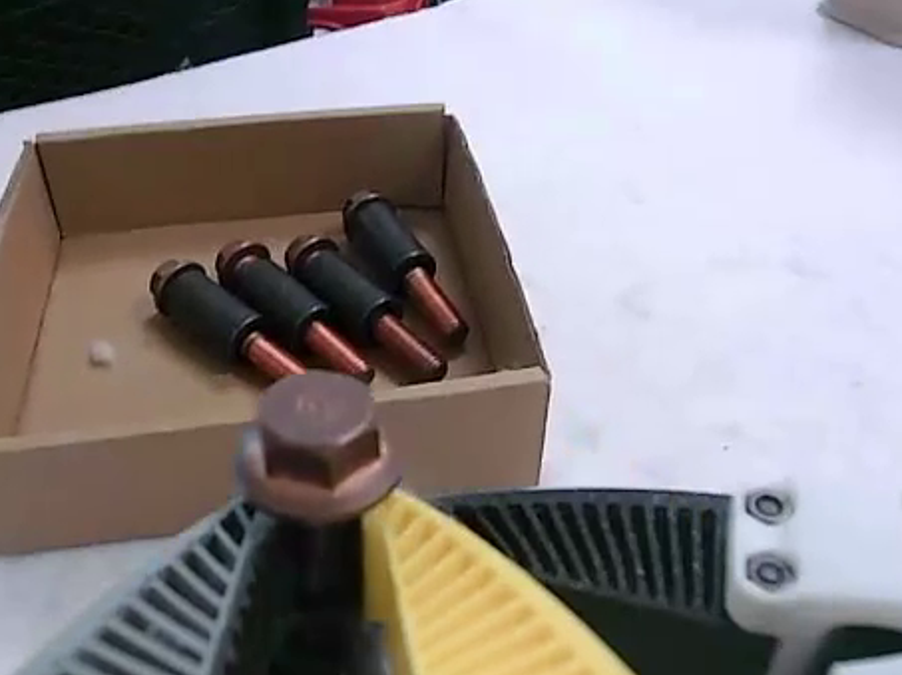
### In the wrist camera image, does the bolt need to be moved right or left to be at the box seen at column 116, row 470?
left

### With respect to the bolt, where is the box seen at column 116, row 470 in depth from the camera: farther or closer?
farther

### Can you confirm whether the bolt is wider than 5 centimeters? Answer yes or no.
No.

